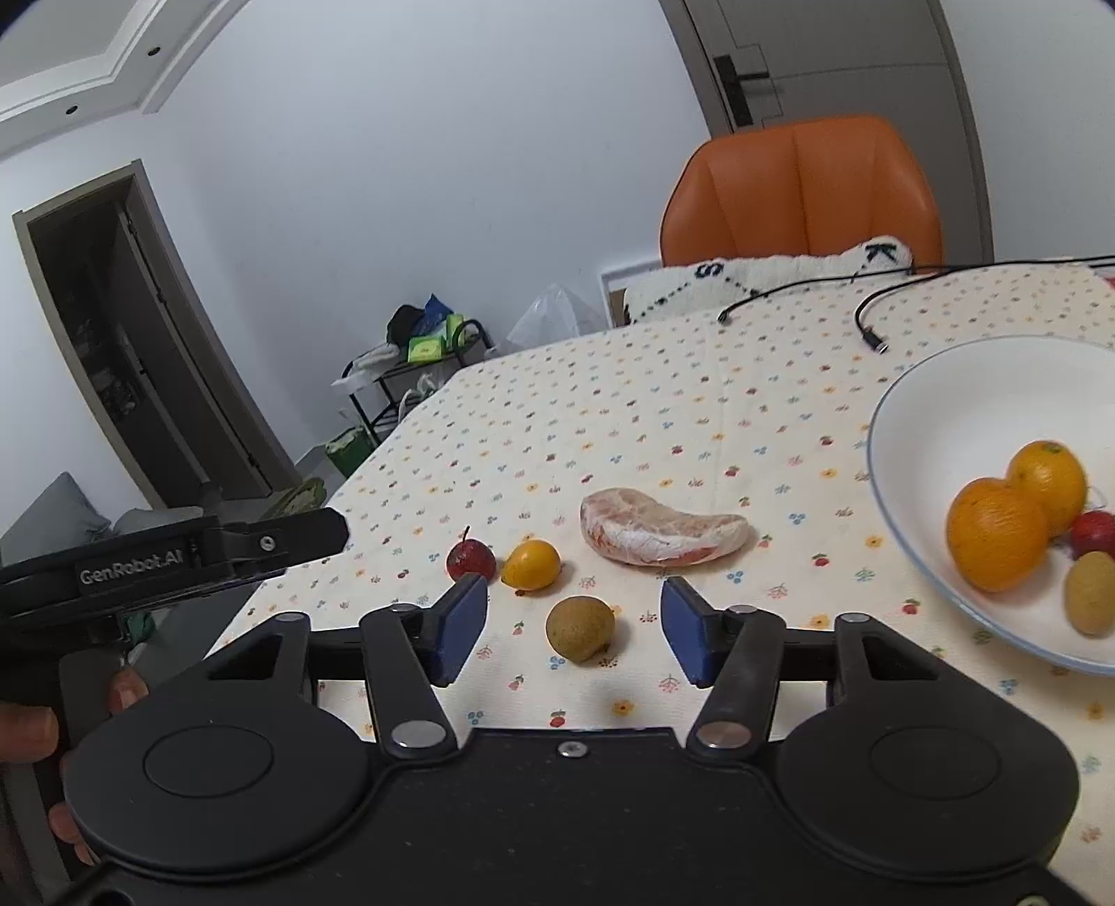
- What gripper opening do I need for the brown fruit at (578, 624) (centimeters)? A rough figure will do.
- 3 centimeters
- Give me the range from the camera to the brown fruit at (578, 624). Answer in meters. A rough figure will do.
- 0.19 meters
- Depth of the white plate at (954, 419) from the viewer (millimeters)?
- 203 millimeters
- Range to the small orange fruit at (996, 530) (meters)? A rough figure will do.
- 0.13 meters
